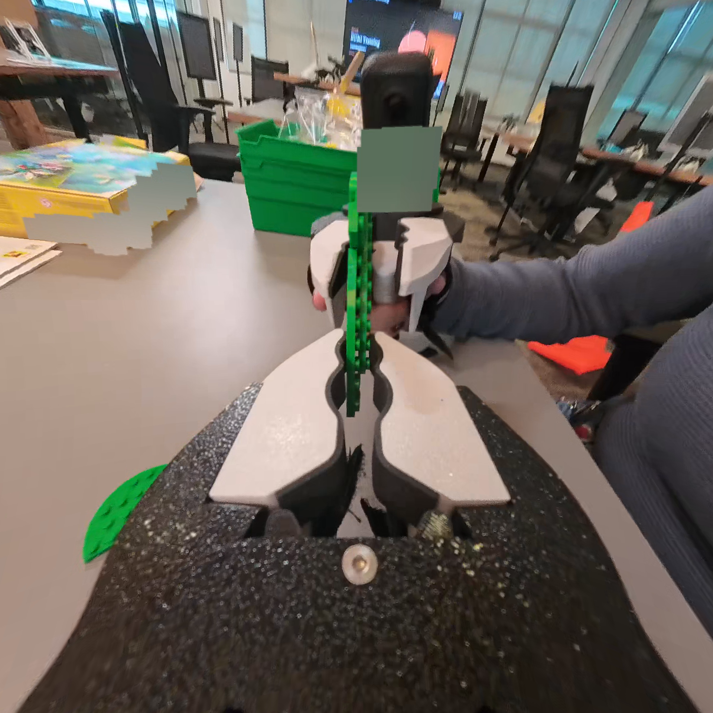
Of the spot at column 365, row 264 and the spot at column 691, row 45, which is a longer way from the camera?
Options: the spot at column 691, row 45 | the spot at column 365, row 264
the spot at column 691, row 45

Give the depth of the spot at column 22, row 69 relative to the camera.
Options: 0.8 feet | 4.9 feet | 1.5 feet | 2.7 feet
4.9 feet

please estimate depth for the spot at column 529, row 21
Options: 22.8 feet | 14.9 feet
14.9 feet

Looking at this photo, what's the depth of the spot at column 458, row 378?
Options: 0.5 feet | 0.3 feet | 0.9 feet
0.9 feet

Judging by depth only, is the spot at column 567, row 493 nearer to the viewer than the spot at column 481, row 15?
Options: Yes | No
Yes

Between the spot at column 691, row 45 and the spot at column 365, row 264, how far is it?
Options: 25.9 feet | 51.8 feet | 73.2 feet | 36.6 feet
25.9 feet

